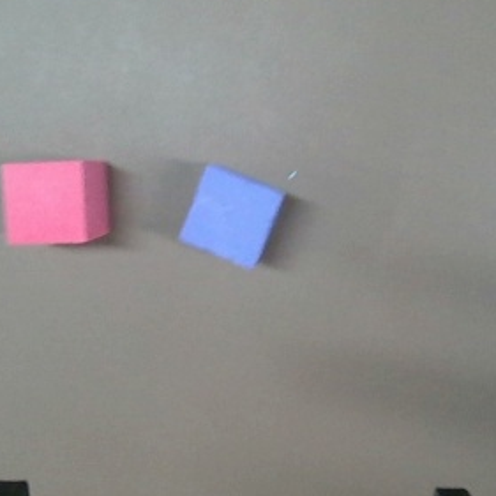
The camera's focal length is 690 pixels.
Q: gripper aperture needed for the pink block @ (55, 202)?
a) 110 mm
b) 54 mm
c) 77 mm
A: c) 77 mm
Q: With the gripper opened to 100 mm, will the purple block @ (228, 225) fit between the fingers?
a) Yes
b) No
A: a) Yes
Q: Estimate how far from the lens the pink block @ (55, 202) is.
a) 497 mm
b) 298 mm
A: a) 497 mm
